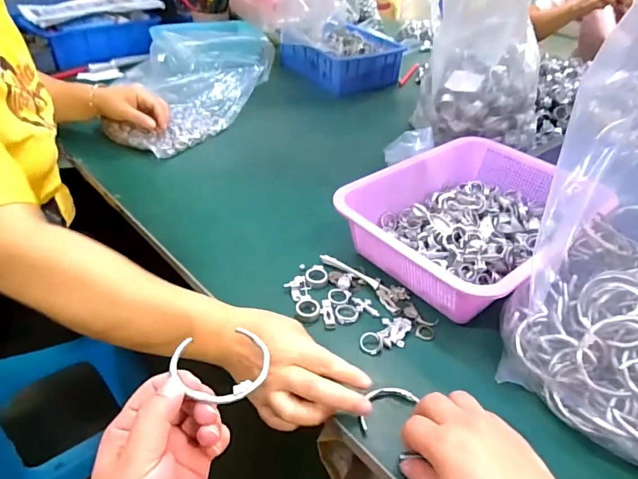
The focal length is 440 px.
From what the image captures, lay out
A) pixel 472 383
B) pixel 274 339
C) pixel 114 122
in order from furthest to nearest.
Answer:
1. pixel 114 122
2. pixel 472 383
3. pixel 274 339

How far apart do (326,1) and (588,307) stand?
1.017 metres

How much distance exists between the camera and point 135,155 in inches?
28.98

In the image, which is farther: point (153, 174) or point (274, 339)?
point (153, 174)

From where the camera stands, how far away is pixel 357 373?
1.209 feet

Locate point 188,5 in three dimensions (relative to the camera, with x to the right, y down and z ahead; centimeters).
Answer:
(-36.0, -64.5, 121.0)

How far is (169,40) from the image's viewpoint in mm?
843

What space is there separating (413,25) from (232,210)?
0.928m

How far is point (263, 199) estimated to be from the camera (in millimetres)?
680

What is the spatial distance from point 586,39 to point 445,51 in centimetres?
71.2

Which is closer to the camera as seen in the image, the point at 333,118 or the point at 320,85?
the point at 333,118

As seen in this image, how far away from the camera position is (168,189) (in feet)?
2.186

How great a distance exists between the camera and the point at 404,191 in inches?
23.32

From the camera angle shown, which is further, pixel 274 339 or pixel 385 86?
pixel 385 86

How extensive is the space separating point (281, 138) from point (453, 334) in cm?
50.7

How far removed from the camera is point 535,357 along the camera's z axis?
15.64 inches

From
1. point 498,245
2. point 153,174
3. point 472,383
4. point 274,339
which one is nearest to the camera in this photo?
point 274,339

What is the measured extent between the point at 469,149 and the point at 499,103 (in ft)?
0.282

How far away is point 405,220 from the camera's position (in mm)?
569

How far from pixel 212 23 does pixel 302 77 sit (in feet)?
0.980

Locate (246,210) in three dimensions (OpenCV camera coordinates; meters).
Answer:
(-0.109, -0.043, 0.660)

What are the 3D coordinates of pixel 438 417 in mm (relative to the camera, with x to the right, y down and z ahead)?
(87, 129, 319)

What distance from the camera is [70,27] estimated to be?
104.5 cm
